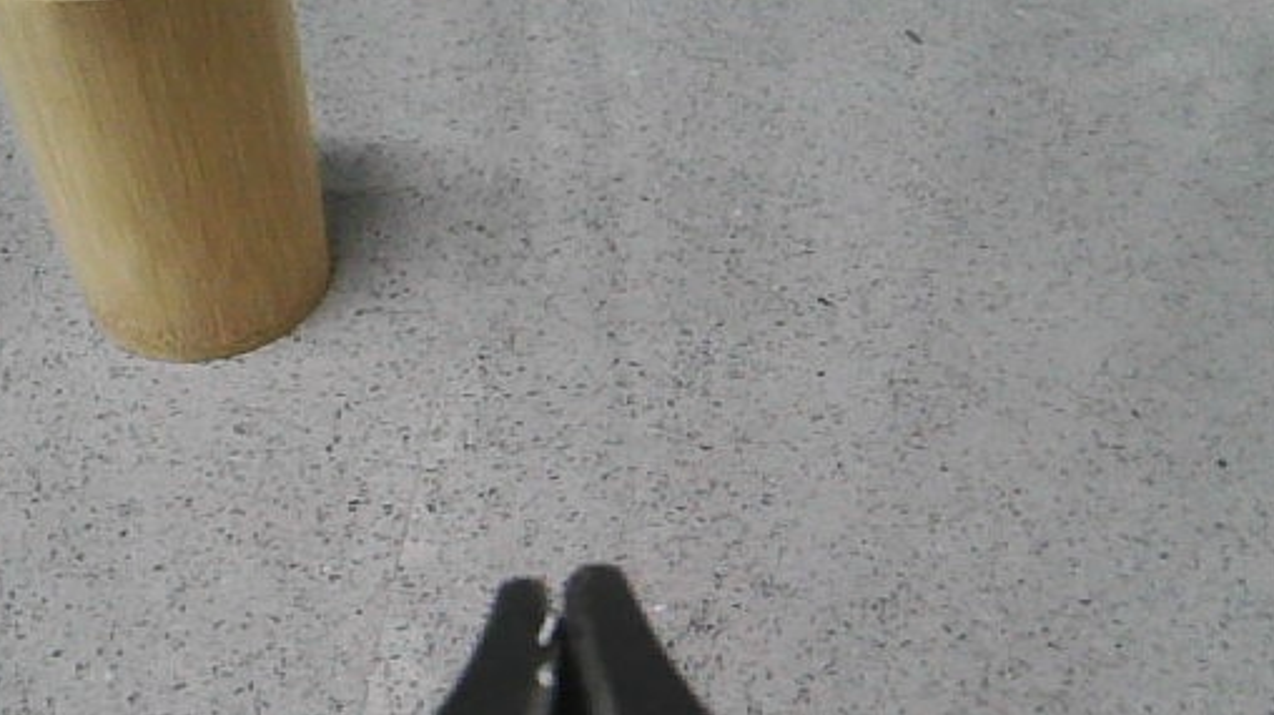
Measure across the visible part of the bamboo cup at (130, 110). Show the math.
Real span ≈ 7.5 cm
Edge pixels: (19, 130), (301, 81)
Apparent span = √((301 - 19)² + (130 - 81)²) = 286 px
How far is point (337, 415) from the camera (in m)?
0.37
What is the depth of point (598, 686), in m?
0.09
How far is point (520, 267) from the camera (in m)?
0.42
